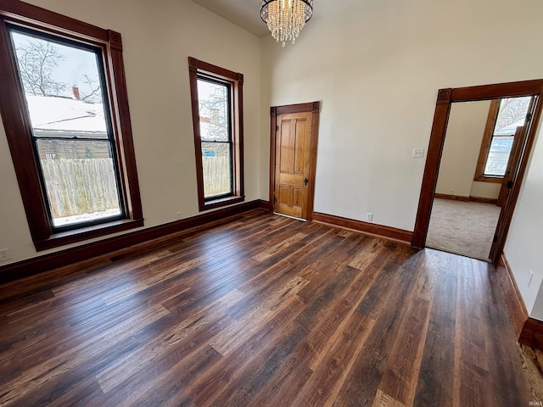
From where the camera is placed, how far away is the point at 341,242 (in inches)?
134

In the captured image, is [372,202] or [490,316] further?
[372,202]

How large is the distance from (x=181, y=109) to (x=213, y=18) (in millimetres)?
1613

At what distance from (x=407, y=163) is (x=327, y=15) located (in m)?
2.67

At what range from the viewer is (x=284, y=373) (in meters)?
1.41

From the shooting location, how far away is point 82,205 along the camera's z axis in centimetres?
275

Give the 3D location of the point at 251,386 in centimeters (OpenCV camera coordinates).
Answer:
(-12, 110, 133)

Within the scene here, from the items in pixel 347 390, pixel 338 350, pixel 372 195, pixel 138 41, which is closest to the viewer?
pixel 347 390

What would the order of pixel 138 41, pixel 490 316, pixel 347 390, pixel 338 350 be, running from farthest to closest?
pixel 138 41 > pixel 490 316 > pixel 338 350 > pixel 347 390

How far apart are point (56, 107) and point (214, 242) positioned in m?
2.39

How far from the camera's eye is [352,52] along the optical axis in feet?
11.2

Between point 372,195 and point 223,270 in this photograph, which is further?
point 372,195

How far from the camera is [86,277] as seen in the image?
2.40 m

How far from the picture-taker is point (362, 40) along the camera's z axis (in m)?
3.30

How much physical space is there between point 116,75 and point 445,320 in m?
4.26

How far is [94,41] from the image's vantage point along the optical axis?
2521 millimetres

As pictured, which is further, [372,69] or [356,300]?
[372,69]

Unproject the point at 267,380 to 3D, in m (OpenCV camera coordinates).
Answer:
(-0.02, 1.09, 1.37)

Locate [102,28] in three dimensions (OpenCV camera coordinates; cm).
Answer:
(-191, -198, 251)

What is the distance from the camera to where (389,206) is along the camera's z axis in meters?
3.45

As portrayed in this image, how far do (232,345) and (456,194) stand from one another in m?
7.67

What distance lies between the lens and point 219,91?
404 centimetres

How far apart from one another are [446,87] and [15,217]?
510 centimetres
